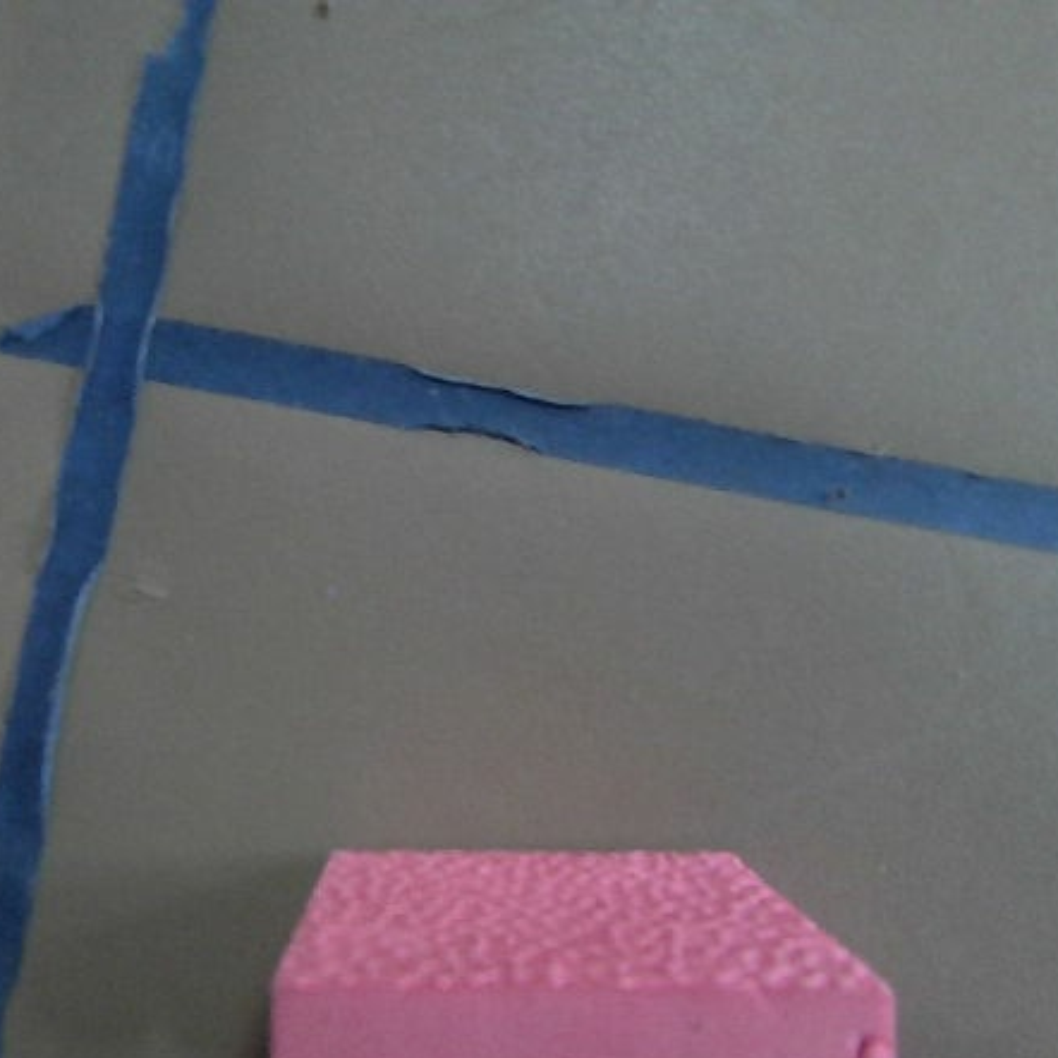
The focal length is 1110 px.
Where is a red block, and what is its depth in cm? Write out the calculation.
Pixel: (472, 999)
Opposite edges: (274, 1000), (891, 1000)
Size in the image = 891 - 274 = 617 px
True size ≈ 6.5 cm
Distance = focal length × true size / size in the image = 1110 × 6.5 / 617 = 11.7 cm
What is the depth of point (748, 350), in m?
0.176
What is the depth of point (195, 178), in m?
0.176
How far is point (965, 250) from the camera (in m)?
0.177
